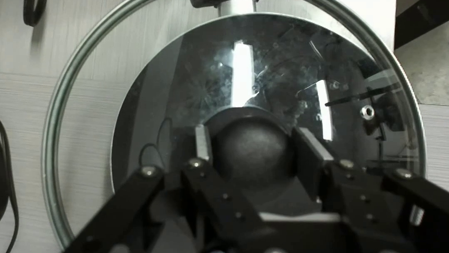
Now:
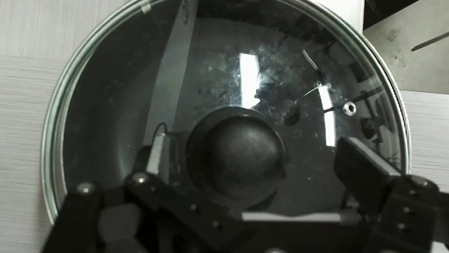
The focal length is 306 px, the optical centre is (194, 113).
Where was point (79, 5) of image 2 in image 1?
[129, 34]
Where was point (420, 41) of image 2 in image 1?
out of view
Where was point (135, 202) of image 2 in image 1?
on the gripper
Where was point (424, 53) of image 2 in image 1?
out of view
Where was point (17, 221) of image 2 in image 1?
[78, 216]
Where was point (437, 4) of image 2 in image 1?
out of view
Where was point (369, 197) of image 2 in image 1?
on the gripper
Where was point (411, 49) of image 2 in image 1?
out of view
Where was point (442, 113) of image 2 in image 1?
out of view
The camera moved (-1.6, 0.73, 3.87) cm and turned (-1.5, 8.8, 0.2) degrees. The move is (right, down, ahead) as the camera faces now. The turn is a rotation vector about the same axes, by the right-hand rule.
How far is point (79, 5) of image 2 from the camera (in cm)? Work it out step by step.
In image 1: (129, 34)
Lens distortion: small
Without the rotation = (129, 34) rotated by (1.5, -8.8, -0.2) degrees = (77, 22)
Parallax in y = 22 − 5 = 17 px
Pixels from centre = 22 − 113 = -91 px
Depth = (focal length × move down − pixels from centre × move ahead) ÷ parallax = (306 × 0.73 − (-91) × 3.87) ÷ 17 = (223.38 − (-352.17)) ÷ 17 = 575.55 ÷ 17 = 33.9 cm
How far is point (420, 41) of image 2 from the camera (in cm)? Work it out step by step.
In image 1: out of view, so can't triangulate
Estimated depth ≈ 129.0 cm
